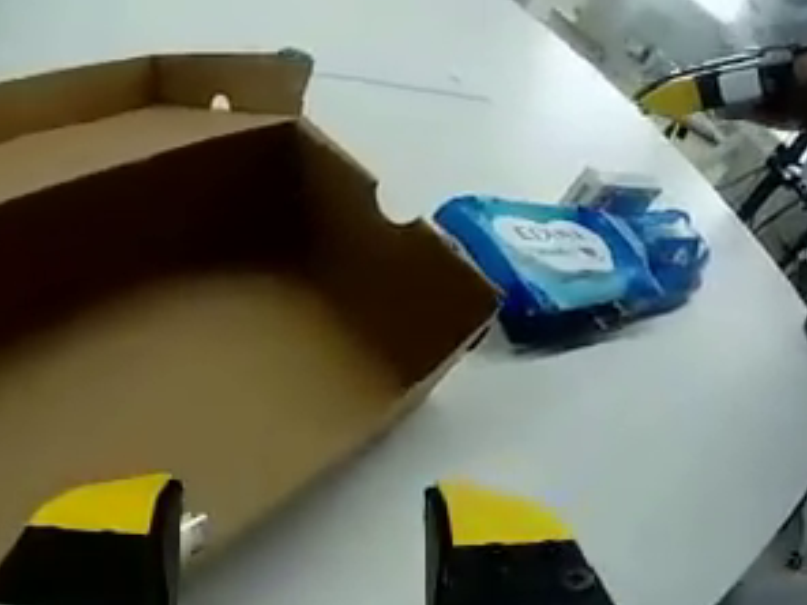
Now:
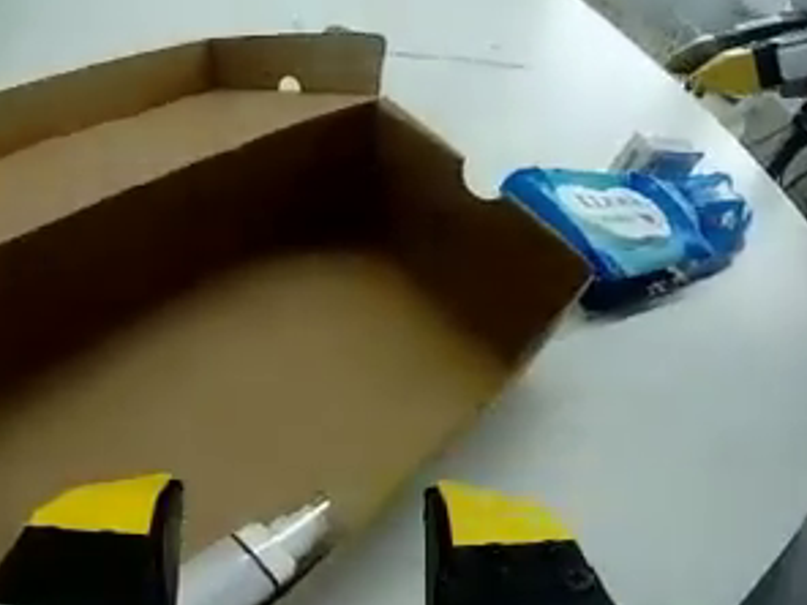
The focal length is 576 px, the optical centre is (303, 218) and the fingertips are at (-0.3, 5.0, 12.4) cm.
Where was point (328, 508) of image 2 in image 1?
[204, 520]
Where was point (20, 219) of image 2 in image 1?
out of view
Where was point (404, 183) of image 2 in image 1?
[323, 206]
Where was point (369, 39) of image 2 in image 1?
[300, 60]
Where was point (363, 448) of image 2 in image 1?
[257, 464]
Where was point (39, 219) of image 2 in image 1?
out of view
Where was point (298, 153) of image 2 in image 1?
[214, 170]
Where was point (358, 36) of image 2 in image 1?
[294, 58]
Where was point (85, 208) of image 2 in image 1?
out of view
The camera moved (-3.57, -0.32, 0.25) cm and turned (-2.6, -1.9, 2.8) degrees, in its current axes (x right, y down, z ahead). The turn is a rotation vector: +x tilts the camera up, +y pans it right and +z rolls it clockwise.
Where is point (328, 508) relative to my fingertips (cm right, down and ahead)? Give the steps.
Match in image 1: (204, 520)
Lens distortion: too large to triangulate
Depth ≈ 21.5 cm
Right of the camera ≈ 1.0 cm
Down from the camera ≈ 11.9 cm
Offset = (right, down, depth) - fingertips = (1.0, 11.9, 21.5) - (-0.3, 5.0, 12.4) = (1.3, 6.9, 9.1) cm
Between the fingers? no
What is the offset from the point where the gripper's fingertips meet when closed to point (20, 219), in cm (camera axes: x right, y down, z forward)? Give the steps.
Match in image 1: out of view, so can't triangulate
Depth ≈ 20.5 cm
Right of the camera ≈ -11.0 cm
Down from the camera ≈ 0.0 cm
Offset = (right, down, depth) - fingertips = (-11.0, 0.0, 20.5) - (-0.3, 5.0, 12.4) = (-10.7, -5.0, 8.1) cm
Between the fingers? no
